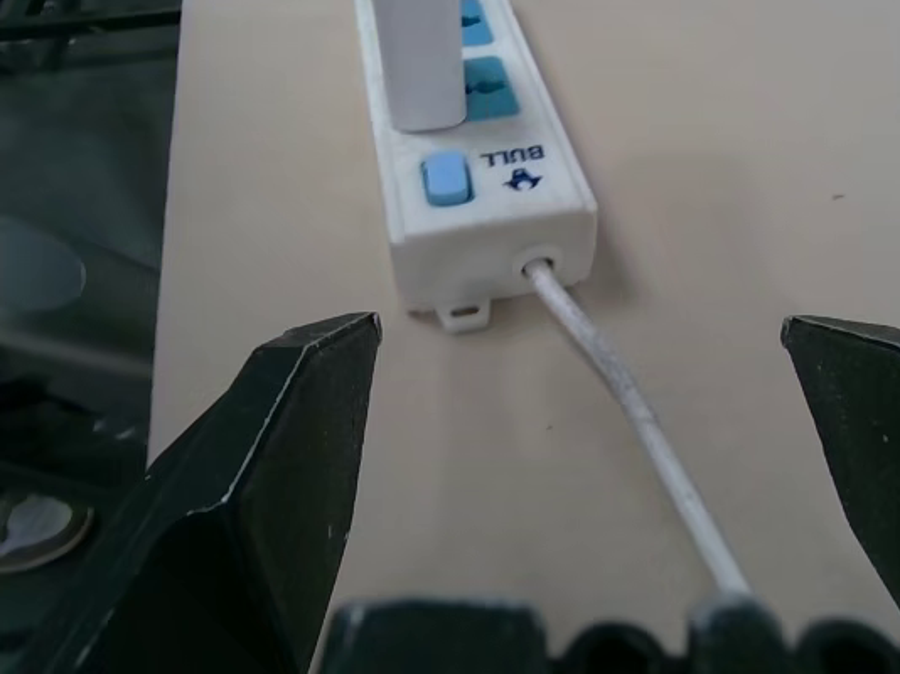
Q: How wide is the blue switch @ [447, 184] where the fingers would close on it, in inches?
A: 0.5 in.
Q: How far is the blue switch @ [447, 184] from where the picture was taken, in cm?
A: 17.4 cm.
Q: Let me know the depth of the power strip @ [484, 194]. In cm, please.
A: 17.8 cm.
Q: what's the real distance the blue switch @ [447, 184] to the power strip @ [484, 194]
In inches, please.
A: 0.4 in.
